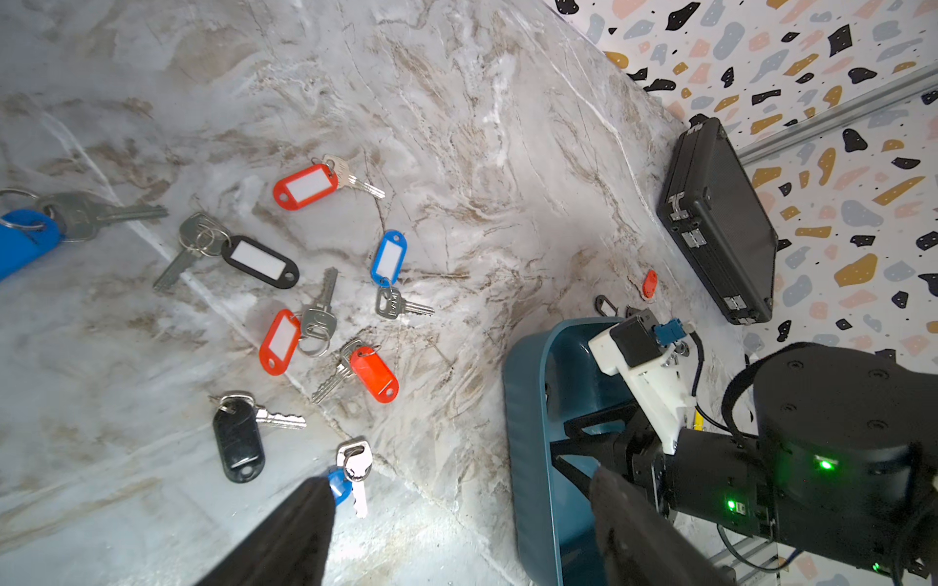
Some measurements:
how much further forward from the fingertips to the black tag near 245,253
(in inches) ~5.9 inches.
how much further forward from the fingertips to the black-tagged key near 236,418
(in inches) ~3.6 inches.
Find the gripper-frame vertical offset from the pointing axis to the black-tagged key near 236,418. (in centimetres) Down: 6.5 centimetres.
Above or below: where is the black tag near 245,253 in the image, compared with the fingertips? Above.
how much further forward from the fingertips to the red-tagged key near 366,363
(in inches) ~5.7 inches.
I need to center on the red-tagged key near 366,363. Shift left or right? Left.
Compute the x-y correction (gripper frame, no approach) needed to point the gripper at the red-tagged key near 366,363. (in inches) Left: 2.9 inches; down: 2.5 inches.
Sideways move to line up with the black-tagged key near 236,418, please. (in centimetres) Left: 14.3 centimetres.
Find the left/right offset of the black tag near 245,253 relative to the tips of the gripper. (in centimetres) Left: 14.6 centimetres.
